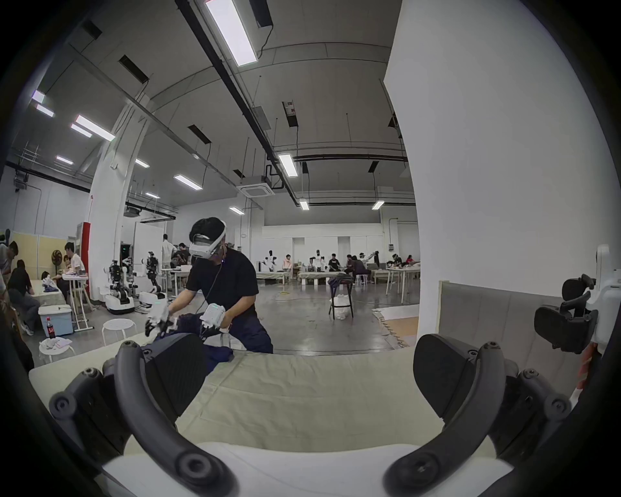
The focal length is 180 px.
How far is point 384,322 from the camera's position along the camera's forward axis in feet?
8.464

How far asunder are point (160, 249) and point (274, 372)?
18.089ft

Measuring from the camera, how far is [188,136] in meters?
4.621

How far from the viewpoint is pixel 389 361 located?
759 mm

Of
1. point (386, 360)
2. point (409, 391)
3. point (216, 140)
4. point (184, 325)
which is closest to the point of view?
point (409, 391)

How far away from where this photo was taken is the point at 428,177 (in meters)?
1.147

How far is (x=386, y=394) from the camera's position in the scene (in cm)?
51.0

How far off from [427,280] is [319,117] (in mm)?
5508

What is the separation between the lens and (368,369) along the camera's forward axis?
2.331 feet

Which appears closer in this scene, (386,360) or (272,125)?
(386,360)

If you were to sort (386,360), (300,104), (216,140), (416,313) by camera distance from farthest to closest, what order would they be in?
(216,140), (300,104), (416,313), (386,360)

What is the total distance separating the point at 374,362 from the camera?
77.0cm

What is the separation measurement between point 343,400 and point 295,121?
6.258 meters

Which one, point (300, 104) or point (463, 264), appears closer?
point (463, 264)

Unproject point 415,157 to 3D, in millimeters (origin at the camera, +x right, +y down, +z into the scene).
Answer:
(891, -779, 1276)

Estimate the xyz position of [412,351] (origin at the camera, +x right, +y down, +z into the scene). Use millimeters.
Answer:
(560, 563, 813)

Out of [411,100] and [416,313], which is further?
[416,313]

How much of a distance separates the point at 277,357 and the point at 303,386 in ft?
0.968

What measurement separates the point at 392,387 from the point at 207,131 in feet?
23.390

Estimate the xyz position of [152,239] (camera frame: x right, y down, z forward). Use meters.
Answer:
(-4.471, -0.286, 3.937)

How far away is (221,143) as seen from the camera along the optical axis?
5417mm

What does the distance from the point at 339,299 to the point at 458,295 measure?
7.957 ft

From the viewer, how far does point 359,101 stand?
3.956 meters
